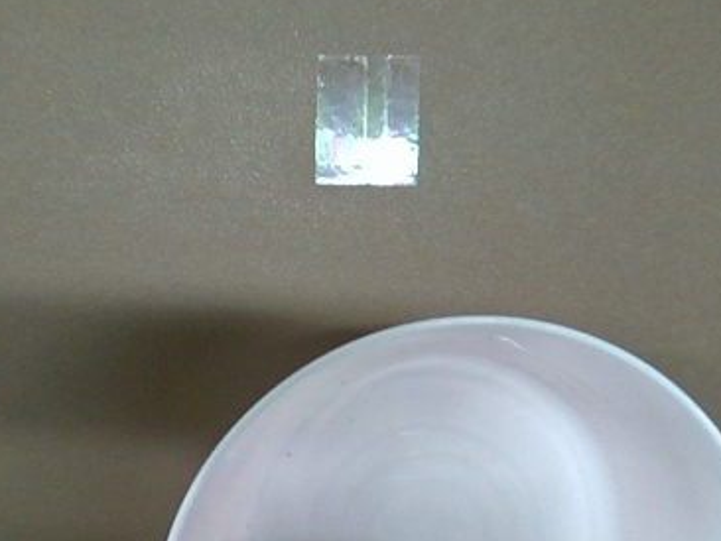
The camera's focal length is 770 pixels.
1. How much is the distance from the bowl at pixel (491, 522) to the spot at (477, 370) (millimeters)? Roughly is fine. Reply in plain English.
The real-world distance between the bowl at pixel (491, 522) and the spot at (477, 370) is approximately 37 millimetres.
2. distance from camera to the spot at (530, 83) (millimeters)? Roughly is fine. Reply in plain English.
Seen from the camera, the spot at (530, 83) lies at a depth of 187 millimetres.
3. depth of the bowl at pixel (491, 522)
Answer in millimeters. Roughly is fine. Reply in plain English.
The bowl at pixel (491, 522) appears at a camera distance of 178 millimetres.
